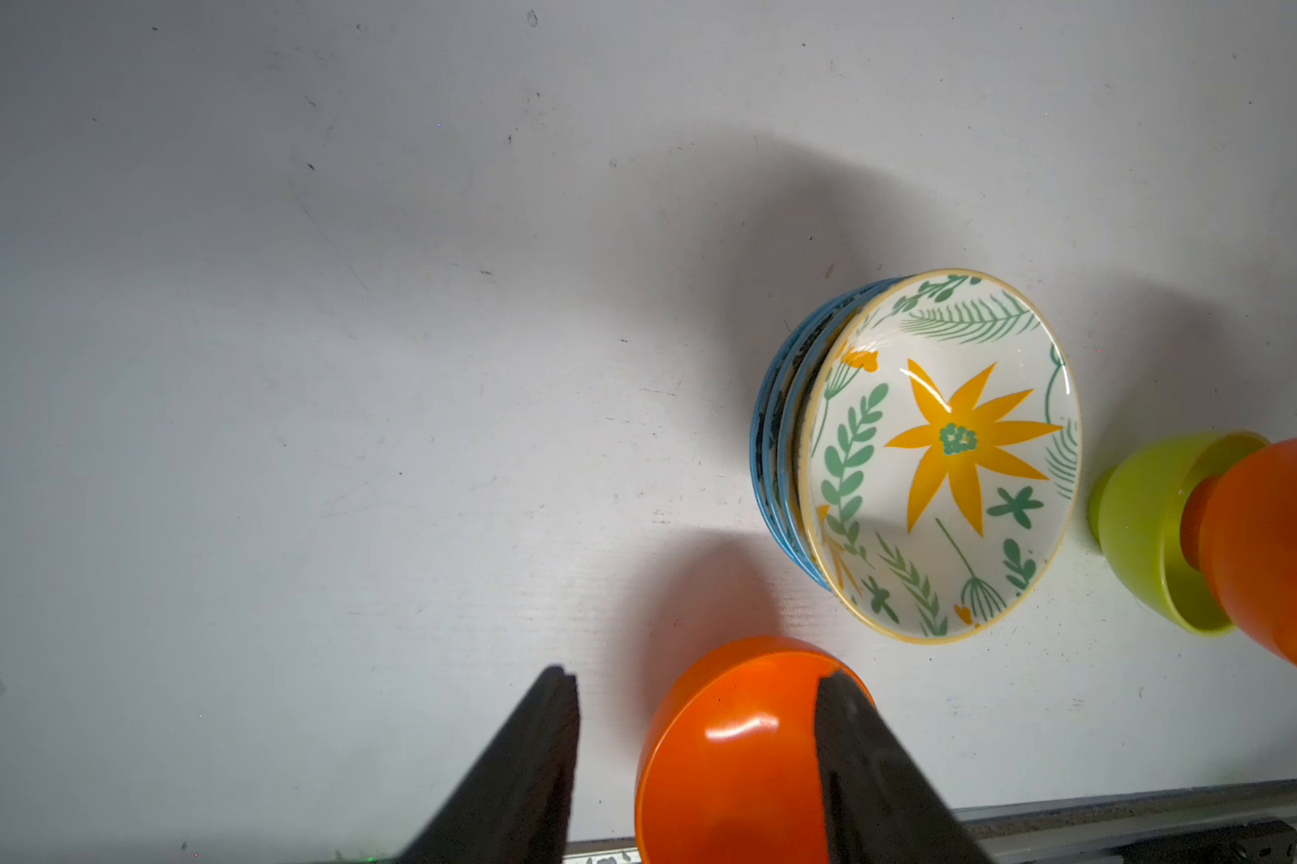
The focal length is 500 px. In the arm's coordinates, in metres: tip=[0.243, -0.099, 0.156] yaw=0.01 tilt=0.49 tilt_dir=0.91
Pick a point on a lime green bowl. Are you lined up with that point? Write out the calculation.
Lime green bowl: at (1141, 492)
Spot straight below the gripper: (604, 499)
Error right in the picture ≈ 0.290 m
Error up in the picture ≈ -0.009 m
Picture right, in the arm's axes = (cos(yaw), sin(yaw)) = (cos(0.01), sin(0.01)) = (1.000, 0.010)
Picture up, in the arm's axes = (-sin(yaw), cos(yaw)) = (-0.010, 1.000)
Move = error right × picture right + error up × picture up = 0.290 × (1.000, 0.010) + (-0.009) × (-0.010, 1.000) = (0.290, -0.006) m
Target = tip + move = (0.243, -0.099) + (0.290, -0.006) = (0.533, -0.105) m
Distance to move = √(0.290² + (-0.006)²) = 0.290 m
Lined up (within 0.02 m)? 0.290 ≥ 0.02, so no
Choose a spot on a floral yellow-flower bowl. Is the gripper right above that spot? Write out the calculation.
Floral yellow-flower bowl: at (940, 424)
Spot straight below the gripper: (604, 499)
Error right in the picture ≈ 0.140 m
Error up in the picture ≈ 0.034 m
Picture right, in the arm's axes = (cos(yaw), sin(yaw)) = (cos(0.01), sin(0.01)) = (1.000, 0.010)
Picture up, in the arm's axes = (-sin(yaw), cos(yaw)) = (-0.010, 1.000)
Move = error right × picture right + error up × picture up = 0.140 × (1.000, 0.010) + 0.034 × (-0.010, 1.000) = (0.140, 0.035) m
Target = tip + move = (0.243, -0.099) + (0.140, 0.035) = (0.383, -0.064) m
Distance to move = √(0.140² + 0.035²) = 0.144 m
Lined up (within 0.02 m)? 0.144 ≥ 0.02, so no
